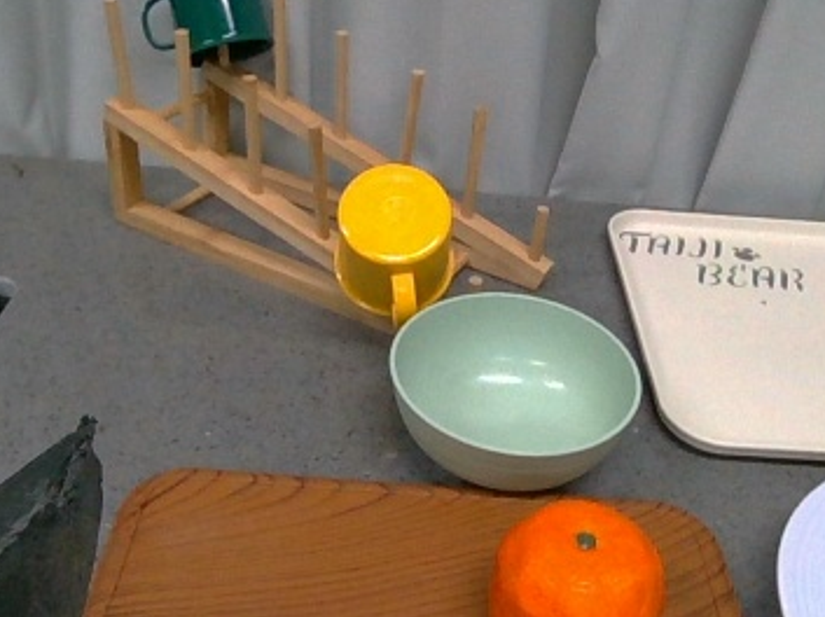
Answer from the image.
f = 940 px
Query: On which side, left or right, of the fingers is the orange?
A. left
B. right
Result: B. right
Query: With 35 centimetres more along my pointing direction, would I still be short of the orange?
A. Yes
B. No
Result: B. No
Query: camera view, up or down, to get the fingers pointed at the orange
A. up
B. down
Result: B. down
